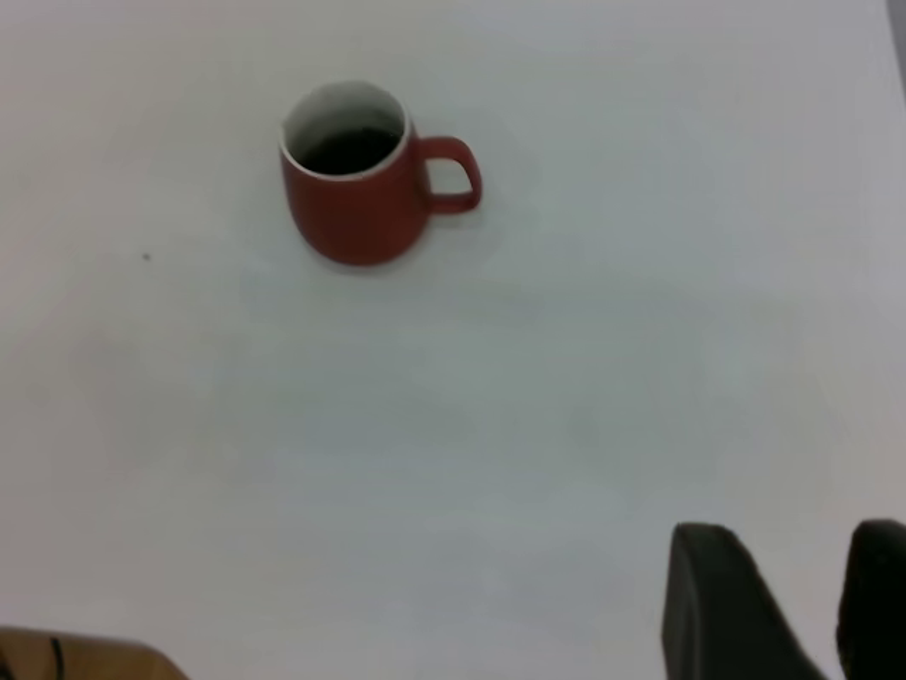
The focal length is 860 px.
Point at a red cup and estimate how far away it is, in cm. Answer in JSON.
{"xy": [354, 197], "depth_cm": 50.6}
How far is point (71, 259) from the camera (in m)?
0.582
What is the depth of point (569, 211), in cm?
59.1
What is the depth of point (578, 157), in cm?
61.5
